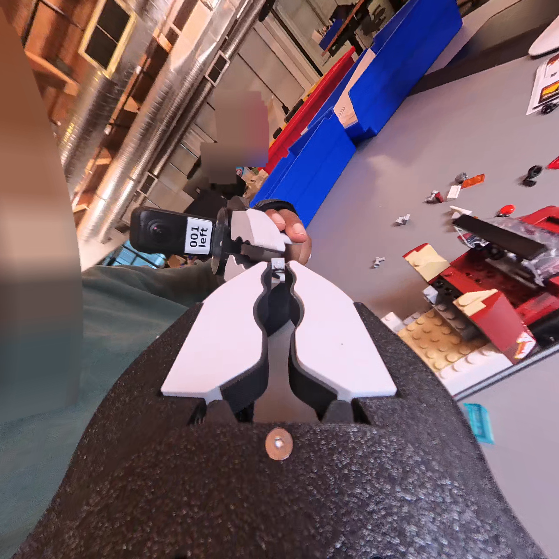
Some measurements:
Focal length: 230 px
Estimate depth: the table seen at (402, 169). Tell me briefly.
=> Roughly 0.339 m from the viewpoint.
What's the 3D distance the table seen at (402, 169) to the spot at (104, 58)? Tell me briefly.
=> Straight line: 3.777 m.
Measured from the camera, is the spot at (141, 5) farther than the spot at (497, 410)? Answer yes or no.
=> yes
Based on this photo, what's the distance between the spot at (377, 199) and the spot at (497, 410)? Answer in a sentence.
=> The distance is about 0.288 m.
